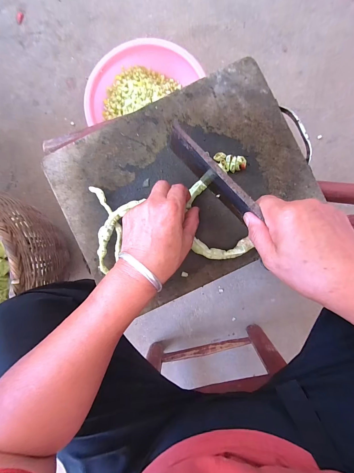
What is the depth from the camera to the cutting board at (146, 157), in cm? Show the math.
Opposite edges: (73, 236), (293, 134)
Physical size across the line of sight ~ 36.1 cm
Size in the image = sqrt((293 - 73)**2 + (236 - 134)**2) = 242 px
Focal length ~ 230 px
Depth = focal length * physical size / size in the image = 230 * 36.1 / 242 = 34.3 cm
